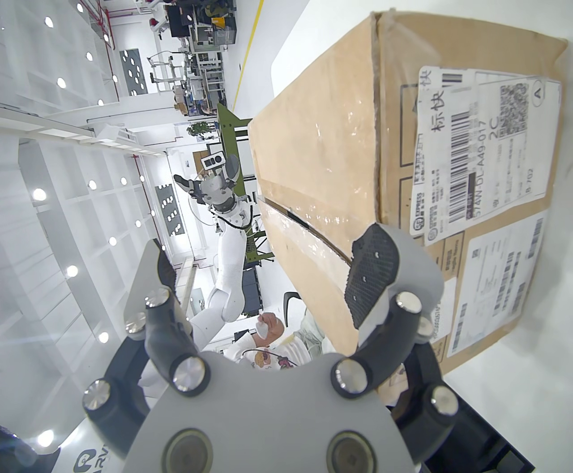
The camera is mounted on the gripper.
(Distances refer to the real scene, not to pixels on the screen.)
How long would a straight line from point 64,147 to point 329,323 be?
251.7 inches
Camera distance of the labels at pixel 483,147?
3.7 inches
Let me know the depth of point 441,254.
4.3 inches
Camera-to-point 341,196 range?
4.8 inches
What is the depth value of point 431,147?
3.4 inches
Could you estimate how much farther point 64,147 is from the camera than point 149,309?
166.1 inches
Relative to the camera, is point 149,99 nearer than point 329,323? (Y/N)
N
